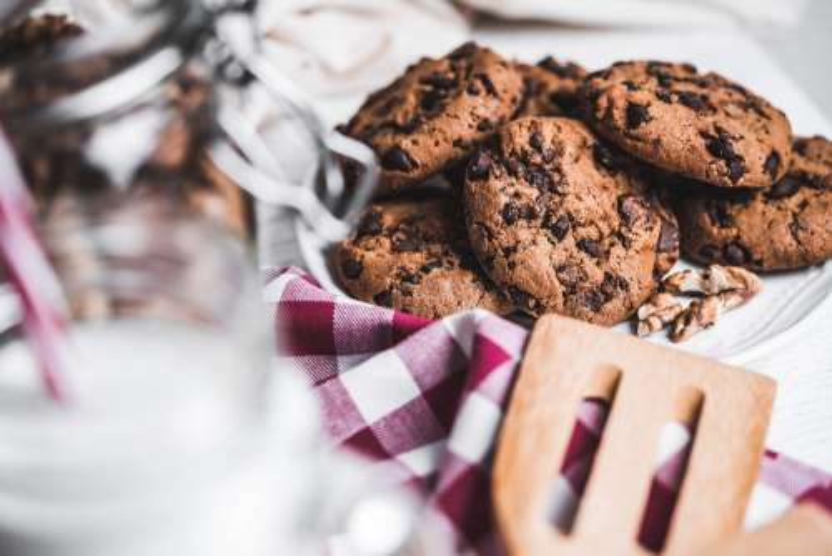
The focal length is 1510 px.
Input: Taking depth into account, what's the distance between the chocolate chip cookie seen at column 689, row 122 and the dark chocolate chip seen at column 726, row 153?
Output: ~0.015 m
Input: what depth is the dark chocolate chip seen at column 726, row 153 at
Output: ~0.468 m
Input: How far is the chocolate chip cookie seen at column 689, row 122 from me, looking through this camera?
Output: ~0.471 m
